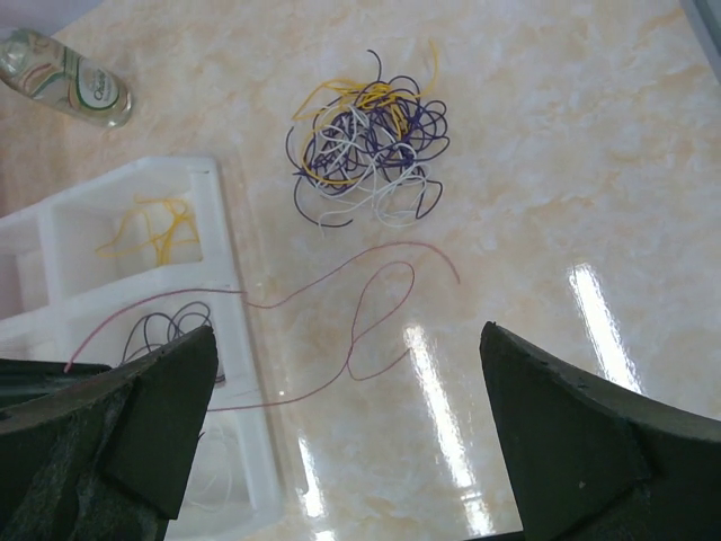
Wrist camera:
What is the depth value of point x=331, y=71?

454 millimeters.

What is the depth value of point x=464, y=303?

399 millimeters.

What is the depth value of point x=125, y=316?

504 millimeters.

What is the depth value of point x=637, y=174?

362 millimeters.

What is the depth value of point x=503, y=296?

389 millimeters.

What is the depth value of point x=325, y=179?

409 millimeters.

